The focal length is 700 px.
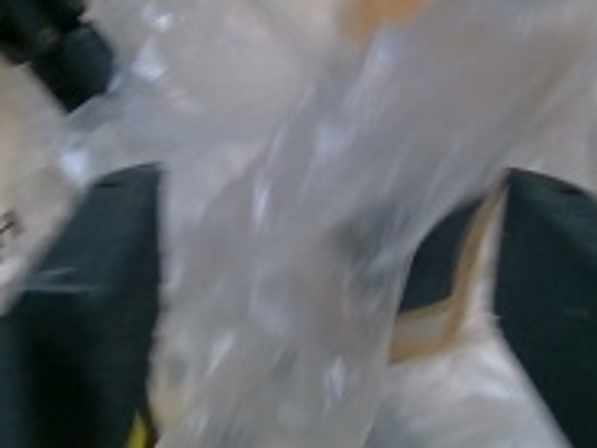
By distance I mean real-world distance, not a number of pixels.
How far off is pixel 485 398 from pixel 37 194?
0.187m

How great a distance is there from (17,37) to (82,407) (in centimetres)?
17.8

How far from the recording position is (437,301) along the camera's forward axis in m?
0.226

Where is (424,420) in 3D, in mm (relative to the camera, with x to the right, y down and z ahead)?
(40, 63, 234)

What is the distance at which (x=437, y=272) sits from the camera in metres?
0.217

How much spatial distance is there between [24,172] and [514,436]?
213mm

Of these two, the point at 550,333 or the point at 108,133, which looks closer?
the point at 550,333

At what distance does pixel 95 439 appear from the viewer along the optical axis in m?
0.074

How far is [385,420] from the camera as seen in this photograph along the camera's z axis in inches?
9.19

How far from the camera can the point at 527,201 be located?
9.4cm

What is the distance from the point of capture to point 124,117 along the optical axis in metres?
0.258

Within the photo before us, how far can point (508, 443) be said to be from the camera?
23.1cm

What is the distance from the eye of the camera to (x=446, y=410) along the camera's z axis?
0.236 metres

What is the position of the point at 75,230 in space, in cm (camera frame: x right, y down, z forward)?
(-2.6, 0.1, 8.1)

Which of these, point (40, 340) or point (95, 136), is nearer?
point (40, 340)

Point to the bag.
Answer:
(321, 262)

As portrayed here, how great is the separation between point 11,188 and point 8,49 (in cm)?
8.1
